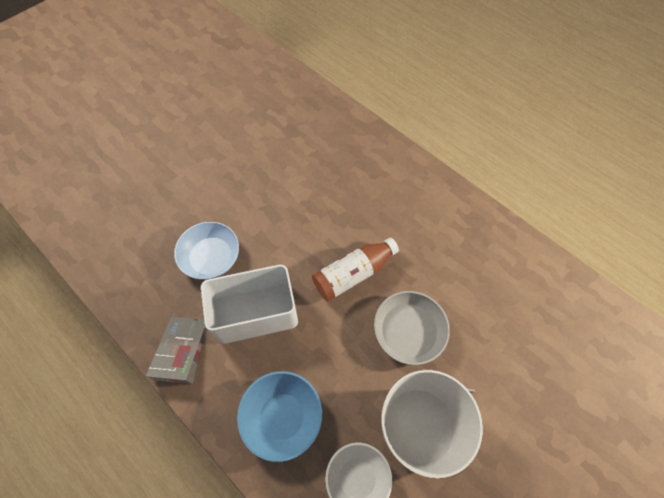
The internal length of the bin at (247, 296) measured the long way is 132 millimetres.
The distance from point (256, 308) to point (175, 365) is 156 millimetres.
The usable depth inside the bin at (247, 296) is 80 millimetres.
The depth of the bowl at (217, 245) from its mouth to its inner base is 26 millimetres.
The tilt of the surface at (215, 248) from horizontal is 0°.
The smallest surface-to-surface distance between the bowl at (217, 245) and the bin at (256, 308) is 26 millimetres.
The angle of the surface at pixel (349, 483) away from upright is 90°.
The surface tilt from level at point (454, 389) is 83°.
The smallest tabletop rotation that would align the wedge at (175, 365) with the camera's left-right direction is 85°.
